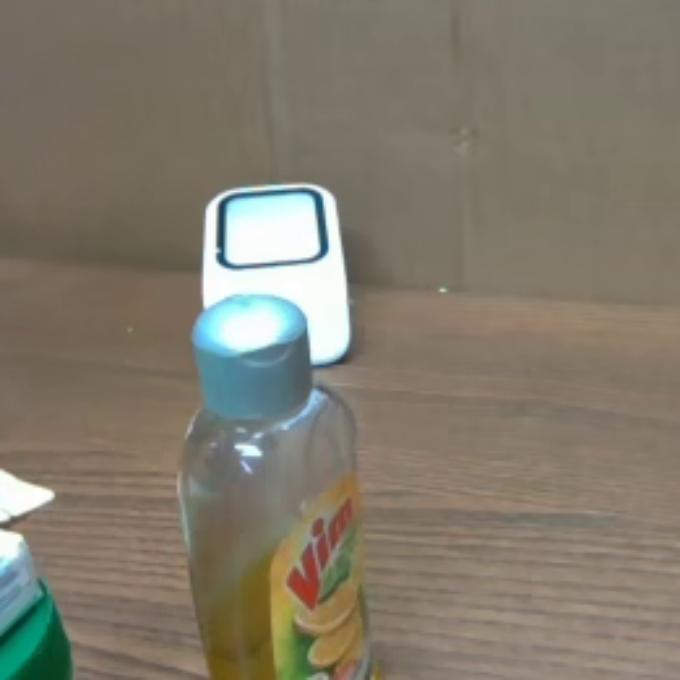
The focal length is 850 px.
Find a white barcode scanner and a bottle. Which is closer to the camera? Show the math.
White barcode scanner: pixel (272, 222), depth ≈ 57.1 cm
Bottle: pixel (272, 496), depth ≈ 23.5 cm
Compare the depths: 23.5 < 57.1
Answer: bottle
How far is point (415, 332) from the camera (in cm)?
59.2
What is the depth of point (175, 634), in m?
0.343
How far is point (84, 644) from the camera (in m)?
0.339
